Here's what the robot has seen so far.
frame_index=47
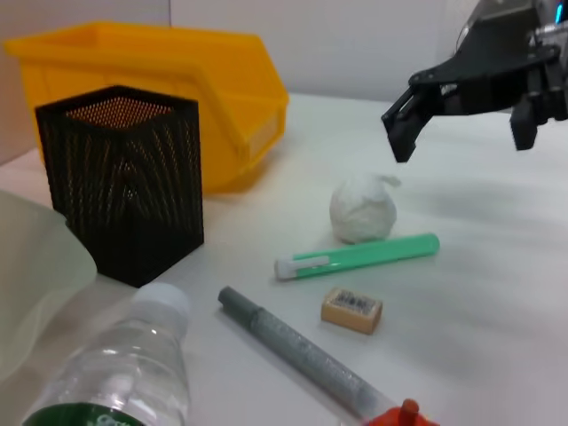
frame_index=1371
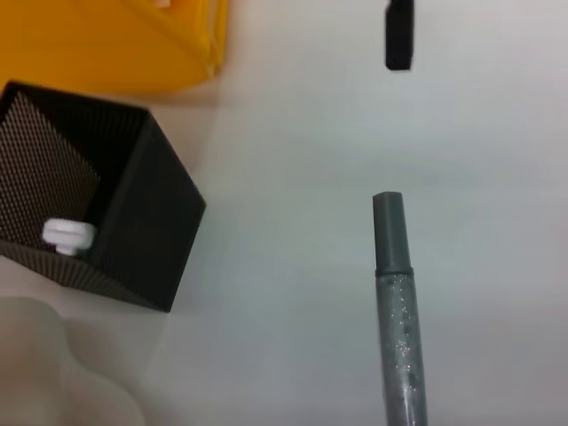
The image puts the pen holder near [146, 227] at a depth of 257 millimetres.
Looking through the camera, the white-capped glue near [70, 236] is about 203 millimetres away.
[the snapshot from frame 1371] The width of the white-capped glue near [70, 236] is 18 millimetres.
